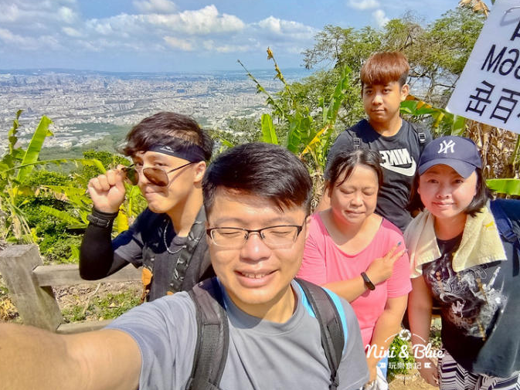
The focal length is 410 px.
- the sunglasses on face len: 18.4 cm.
